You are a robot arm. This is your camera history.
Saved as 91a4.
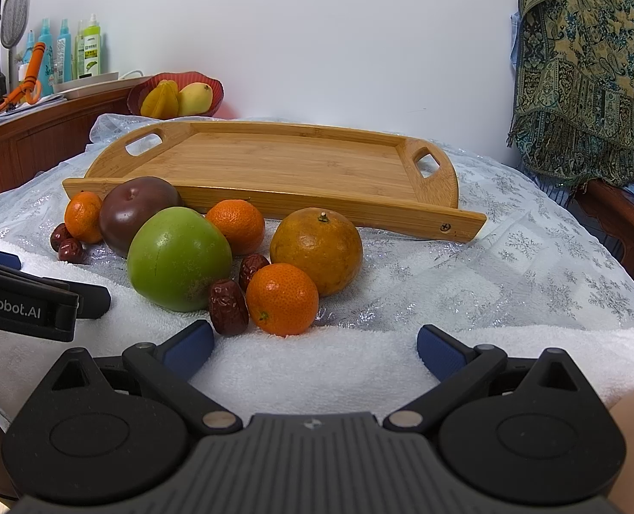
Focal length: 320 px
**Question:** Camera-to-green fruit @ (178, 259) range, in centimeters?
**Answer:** 14.4 centimetres

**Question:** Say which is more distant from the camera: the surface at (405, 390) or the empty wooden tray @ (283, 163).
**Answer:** The empty wooden tray @ (283, 163)

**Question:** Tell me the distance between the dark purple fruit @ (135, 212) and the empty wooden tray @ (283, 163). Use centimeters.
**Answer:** 18.5 centimetres

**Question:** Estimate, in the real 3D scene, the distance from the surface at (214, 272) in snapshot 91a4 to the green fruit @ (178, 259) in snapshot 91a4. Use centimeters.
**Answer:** 2.0 centimetres

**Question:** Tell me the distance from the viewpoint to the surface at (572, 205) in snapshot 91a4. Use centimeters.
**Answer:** 55.5 centimetres

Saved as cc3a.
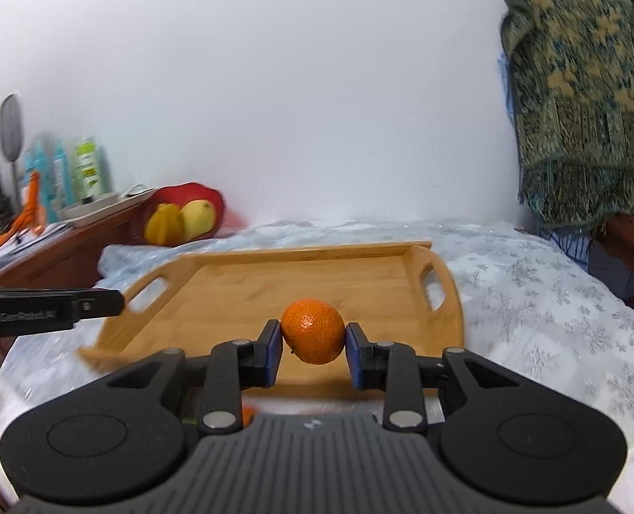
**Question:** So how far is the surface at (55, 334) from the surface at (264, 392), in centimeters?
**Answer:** 36.1 centimetres

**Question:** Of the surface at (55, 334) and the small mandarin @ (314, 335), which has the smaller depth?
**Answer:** The small mandarin @ (314, 335)

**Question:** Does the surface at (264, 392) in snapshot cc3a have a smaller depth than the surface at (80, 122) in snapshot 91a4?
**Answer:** Yes

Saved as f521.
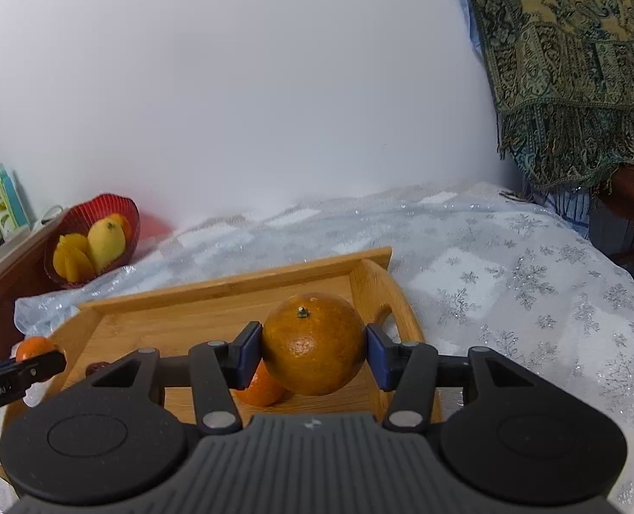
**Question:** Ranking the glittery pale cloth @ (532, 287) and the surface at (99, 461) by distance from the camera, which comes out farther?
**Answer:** The glittery pale cloth @ (532, 287)

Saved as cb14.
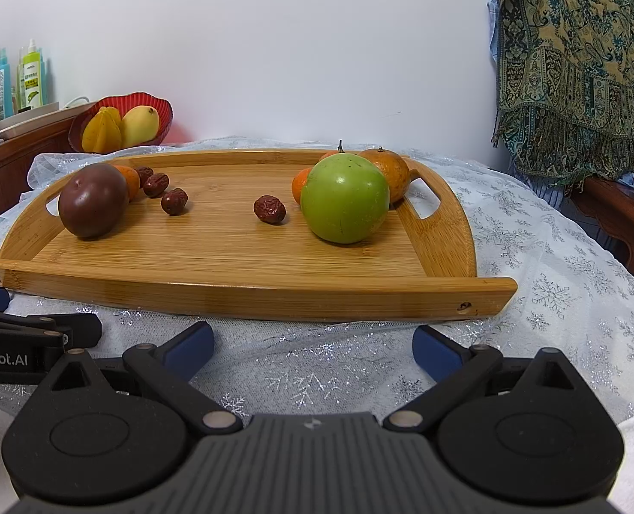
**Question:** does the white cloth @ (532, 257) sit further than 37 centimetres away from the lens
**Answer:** No

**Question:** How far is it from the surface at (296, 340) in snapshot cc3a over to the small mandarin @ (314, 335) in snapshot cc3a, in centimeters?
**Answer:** 0.8 centimetres

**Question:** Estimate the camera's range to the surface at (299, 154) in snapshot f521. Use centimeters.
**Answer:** 56.8 centimetres

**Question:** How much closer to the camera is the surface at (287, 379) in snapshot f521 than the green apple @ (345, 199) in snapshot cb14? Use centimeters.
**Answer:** 7.1 centimetres

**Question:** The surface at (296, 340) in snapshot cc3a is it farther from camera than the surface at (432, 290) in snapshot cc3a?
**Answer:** No

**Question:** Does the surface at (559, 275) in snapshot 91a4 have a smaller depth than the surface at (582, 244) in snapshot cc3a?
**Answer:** Yes

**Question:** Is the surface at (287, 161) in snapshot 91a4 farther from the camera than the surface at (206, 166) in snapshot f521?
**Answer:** No

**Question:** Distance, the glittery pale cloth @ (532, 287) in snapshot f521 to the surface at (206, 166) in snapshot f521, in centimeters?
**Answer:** 56.9 centimetres

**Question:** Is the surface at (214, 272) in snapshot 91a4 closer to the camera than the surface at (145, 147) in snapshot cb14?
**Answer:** Yes

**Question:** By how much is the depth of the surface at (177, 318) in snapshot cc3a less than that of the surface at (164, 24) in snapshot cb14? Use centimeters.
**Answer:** 17.0 centimetres

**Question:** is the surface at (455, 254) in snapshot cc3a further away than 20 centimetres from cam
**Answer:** Yes

